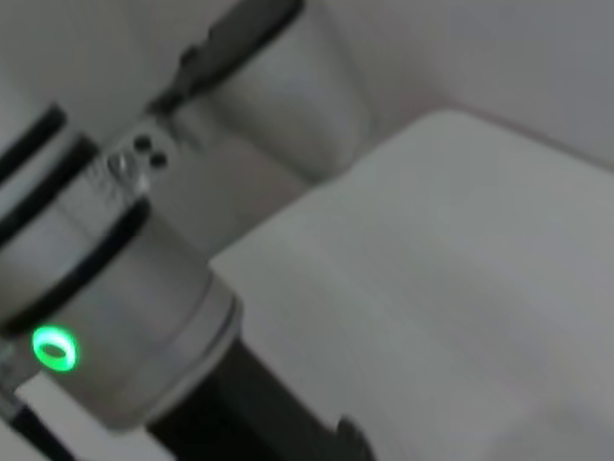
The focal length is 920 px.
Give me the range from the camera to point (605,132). 24.0 inches
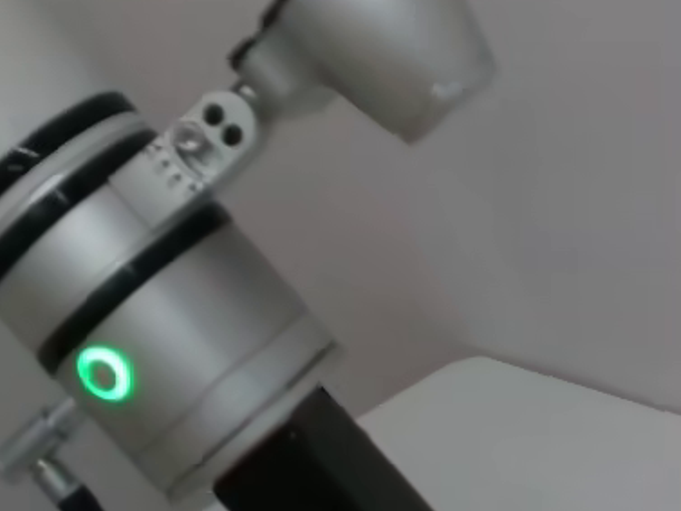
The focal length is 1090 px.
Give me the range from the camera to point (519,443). 27.6 inches
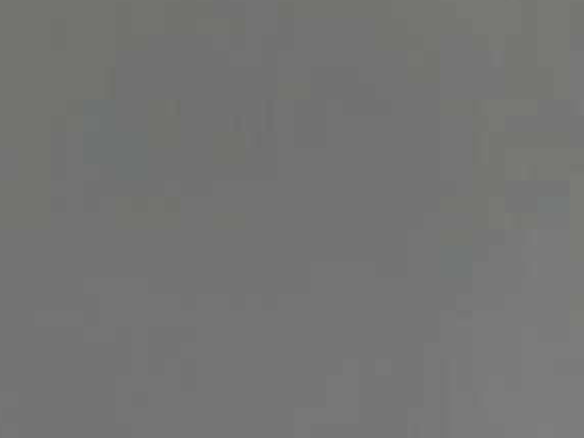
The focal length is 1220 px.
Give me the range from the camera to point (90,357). 14.0 inches
